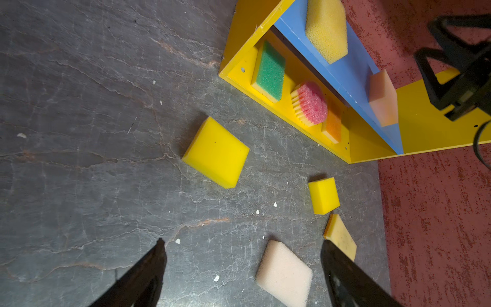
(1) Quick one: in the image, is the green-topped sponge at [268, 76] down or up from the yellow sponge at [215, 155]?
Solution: Up.
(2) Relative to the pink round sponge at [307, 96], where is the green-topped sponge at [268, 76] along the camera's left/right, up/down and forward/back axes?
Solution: Left by 99 millimetres / up by 27 millimetres / back by 44 millimetres.
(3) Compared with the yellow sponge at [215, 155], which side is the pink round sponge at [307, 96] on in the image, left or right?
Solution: Right.
